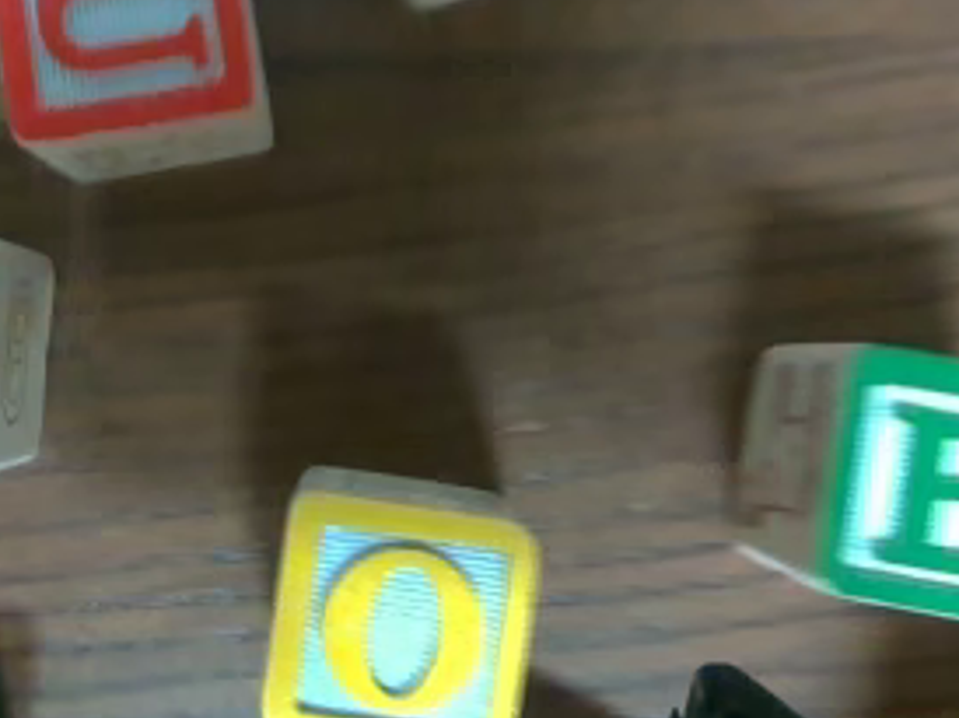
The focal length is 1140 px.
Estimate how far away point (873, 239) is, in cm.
16.4
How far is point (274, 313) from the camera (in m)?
0.165
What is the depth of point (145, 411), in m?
0.165
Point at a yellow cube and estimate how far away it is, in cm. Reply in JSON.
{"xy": [407, 562], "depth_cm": 13.4}
